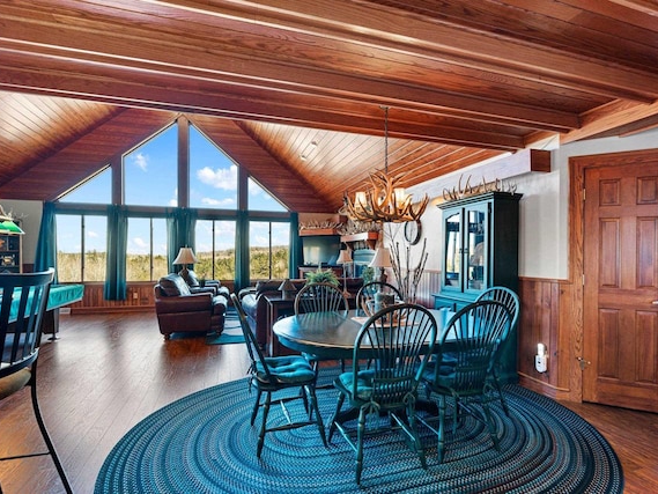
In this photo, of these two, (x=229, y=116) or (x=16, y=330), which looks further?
(x=229, y=116)

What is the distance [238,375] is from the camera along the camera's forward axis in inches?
150

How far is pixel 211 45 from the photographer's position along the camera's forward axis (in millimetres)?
2047

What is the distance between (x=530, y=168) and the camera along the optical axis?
337 cm

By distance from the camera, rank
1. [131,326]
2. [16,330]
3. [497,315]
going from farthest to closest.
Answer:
[131,326] > [497,315] > [16,330]

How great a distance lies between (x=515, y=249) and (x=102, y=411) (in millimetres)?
4063

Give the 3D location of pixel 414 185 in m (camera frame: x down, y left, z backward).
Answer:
(-1.03, -1.43, -5.90)

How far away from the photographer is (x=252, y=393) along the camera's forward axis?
330 centimetres

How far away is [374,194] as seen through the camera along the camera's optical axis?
2.97 meters

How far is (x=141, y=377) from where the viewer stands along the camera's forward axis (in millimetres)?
3714

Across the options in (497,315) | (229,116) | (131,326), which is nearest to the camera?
(497,315)

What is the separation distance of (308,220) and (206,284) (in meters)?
3.10

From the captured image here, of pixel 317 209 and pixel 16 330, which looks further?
pixel 317 209

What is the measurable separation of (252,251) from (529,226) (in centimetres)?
686

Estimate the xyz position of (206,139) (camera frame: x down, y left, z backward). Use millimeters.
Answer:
(-2625, 2985, -8685)

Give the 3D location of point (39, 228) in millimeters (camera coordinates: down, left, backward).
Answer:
(-397, 6151, -7640)

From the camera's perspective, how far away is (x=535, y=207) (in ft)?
11.6

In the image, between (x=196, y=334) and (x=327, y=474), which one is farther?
(x=196, y=334)

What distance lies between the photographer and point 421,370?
220 centimetres

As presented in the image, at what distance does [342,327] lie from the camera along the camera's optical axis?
2.66 meters

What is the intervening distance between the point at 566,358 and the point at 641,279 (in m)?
0.92

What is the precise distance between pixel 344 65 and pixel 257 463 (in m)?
2.55

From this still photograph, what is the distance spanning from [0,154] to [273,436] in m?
7.35
